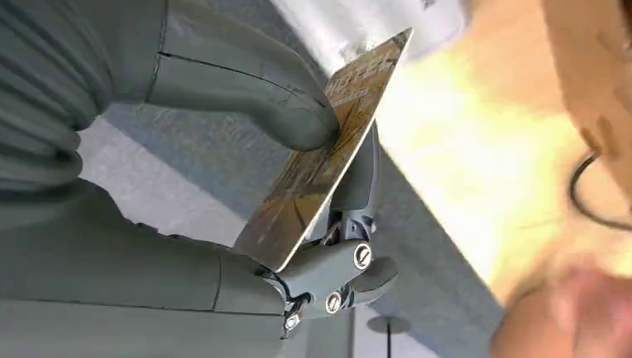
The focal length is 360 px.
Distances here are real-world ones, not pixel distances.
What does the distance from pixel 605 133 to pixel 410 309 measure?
2205 mm

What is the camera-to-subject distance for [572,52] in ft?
0.62

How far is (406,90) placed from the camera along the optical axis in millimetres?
257

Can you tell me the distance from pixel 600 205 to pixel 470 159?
14.1 centimetres

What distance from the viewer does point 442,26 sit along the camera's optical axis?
0.19m

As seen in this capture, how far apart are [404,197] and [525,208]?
1114 millimetres

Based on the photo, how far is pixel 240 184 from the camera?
1507 millimetres

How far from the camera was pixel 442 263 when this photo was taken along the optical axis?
5.795 feet

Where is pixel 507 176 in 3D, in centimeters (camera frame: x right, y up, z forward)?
(16.6, 0.2, 30.5)

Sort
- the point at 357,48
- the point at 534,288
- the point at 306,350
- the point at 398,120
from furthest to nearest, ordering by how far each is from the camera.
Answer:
the point at 306,350 → the point at 534,288 → the point at 398,120 → the point at 357,48

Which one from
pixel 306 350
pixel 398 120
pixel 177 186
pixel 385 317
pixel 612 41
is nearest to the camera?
pixel 612 41

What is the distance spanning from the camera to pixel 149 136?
1.37 meters

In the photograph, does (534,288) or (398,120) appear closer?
(398,120)

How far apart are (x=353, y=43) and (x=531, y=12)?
0.11m

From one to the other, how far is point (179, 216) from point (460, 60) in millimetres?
1683

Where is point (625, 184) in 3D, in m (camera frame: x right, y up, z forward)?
(0.168, -0.003, 0.188)

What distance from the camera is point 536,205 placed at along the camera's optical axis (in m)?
0.33

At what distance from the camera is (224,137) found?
1.32 meters

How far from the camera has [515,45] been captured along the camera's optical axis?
0.23 meters

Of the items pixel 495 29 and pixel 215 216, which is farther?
pixel 215 216

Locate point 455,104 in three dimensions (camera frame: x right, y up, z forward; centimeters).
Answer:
(10.3, 5.5, 26.0)

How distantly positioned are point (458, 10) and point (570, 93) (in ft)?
0.34

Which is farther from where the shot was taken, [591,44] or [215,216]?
[215,216]
